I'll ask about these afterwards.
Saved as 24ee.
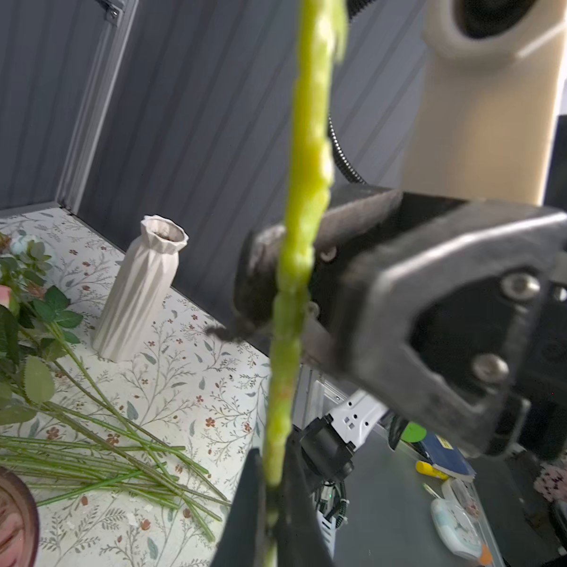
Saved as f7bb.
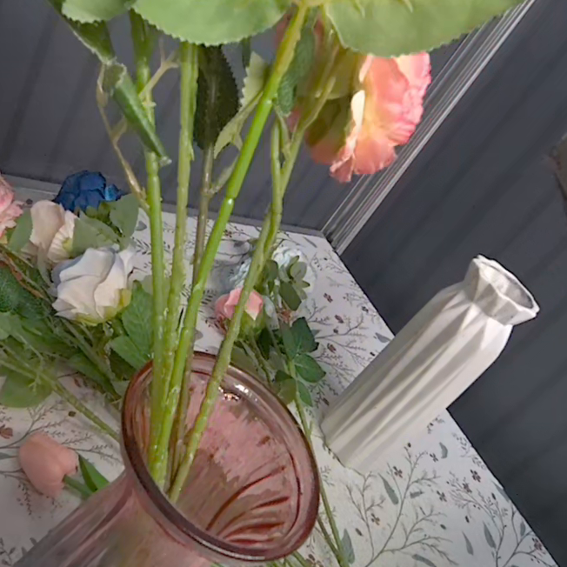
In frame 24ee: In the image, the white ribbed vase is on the left.
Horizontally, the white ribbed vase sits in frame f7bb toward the right.
